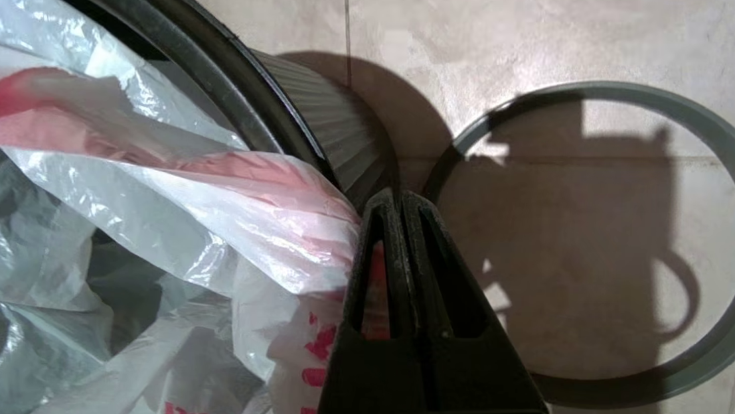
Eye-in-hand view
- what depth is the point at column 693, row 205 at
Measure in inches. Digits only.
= 12.1
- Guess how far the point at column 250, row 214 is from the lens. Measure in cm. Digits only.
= 11.6
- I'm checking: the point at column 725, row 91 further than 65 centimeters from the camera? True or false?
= false
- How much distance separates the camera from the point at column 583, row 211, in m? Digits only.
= 0.335
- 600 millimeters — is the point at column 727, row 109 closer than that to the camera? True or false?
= true
